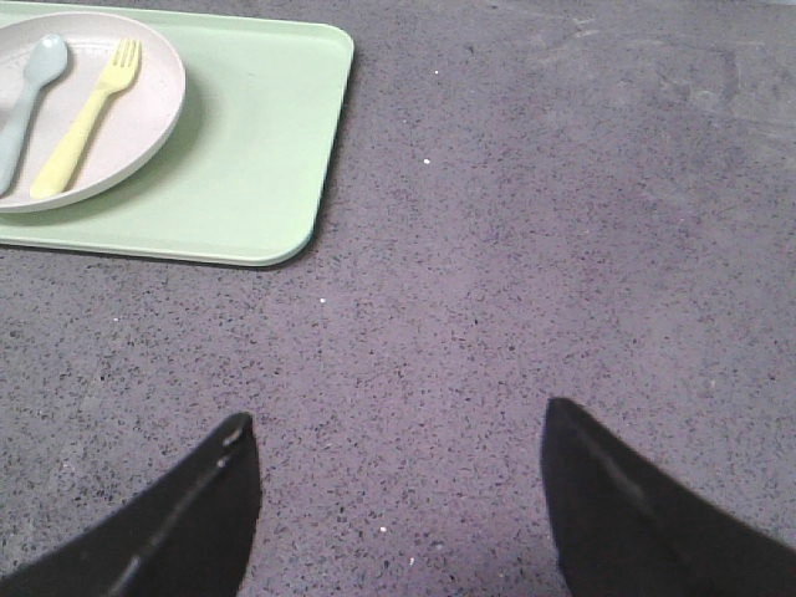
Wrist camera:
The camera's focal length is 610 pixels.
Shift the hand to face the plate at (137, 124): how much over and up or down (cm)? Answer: left 20, then up 2
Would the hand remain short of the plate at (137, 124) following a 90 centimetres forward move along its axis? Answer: nope
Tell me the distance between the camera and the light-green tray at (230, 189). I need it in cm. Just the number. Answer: 43
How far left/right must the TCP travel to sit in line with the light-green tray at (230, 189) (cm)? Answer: left 12
